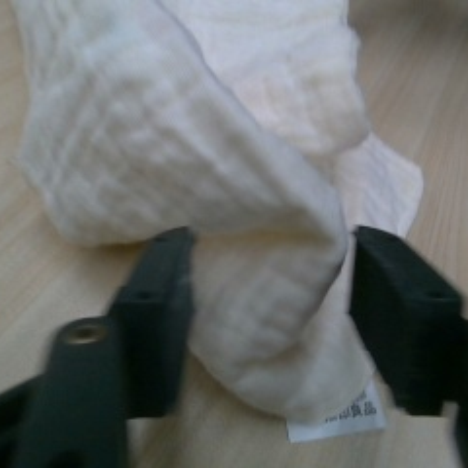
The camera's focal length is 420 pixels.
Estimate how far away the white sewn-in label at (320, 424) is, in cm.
11.9
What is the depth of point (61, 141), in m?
0.11
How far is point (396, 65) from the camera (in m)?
0.23
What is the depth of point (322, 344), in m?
0.10
